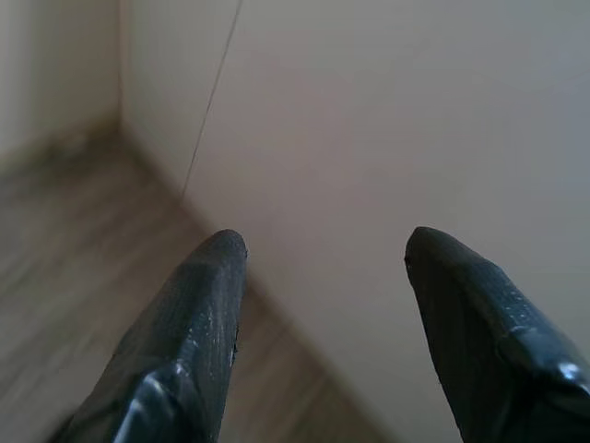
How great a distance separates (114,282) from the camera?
30.69 inches

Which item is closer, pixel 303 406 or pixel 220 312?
pixel 220 312

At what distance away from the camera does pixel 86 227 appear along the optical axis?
31.28 inches

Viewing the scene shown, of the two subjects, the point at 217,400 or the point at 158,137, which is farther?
the point at 158,137

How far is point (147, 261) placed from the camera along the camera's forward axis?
80.8 centimetres

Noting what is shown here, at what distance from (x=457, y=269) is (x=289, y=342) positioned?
822mm

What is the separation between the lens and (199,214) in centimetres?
86.4

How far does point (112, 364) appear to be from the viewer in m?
0.057

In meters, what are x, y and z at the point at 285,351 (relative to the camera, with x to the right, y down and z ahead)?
(-0.022, 0.301, 0.836)

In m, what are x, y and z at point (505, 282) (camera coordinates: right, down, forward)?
(0.038, 0.012, 0.068)

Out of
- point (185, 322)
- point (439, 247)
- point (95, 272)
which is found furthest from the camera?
point (95, 272)

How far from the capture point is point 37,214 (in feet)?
2.526

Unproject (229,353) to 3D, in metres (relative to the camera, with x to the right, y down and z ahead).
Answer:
(-0.014, 0.029, 0.080)

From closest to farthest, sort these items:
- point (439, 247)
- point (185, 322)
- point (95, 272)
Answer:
point (185, 322)
point (439, 247)
point (95, 272)

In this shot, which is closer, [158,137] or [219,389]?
[219,389]

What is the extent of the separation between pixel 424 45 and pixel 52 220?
2.547 feet

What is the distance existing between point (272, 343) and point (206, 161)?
16.56 inches

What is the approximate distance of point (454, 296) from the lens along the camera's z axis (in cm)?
7.2

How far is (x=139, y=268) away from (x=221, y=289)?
800 millimetres

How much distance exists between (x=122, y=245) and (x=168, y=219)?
0.366 ft

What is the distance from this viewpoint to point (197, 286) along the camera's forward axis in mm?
67

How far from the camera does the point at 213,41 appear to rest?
0.511 meters

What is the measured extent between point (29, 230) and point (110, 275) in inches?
7.19
